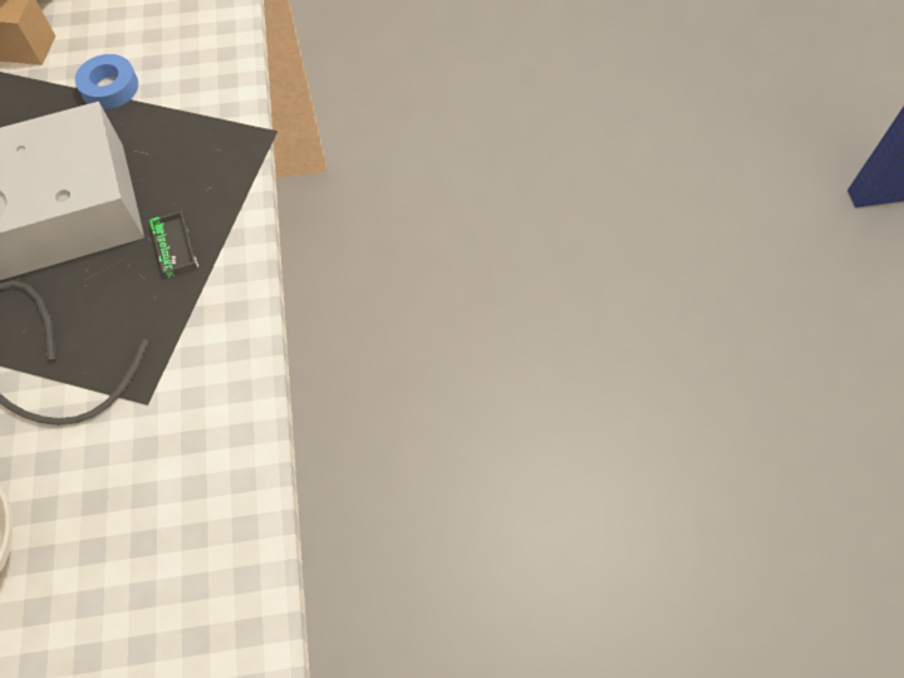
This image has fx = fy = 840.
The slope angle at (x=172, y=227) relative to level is 1 degree.
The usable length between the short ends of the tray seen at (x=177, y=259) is 6 centimeters.
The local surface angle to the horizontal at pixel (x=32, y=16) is 90 degrees.
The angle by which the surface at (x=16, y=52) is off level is 90 degrees.
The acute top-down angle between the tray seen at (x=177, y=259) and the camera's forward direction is 19 degrees.
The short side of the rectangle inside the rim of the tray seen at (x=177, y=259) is 3 centimeters.
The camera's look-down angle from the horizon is 63 degrees.
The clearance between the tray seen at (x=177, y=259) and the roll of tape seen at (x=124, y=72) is 17 centimeters.
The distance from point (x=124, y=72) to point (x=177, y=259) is 25 centimeters.
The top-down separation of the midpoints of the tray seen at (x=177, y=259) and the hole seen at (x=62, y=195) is 9 centimeters.
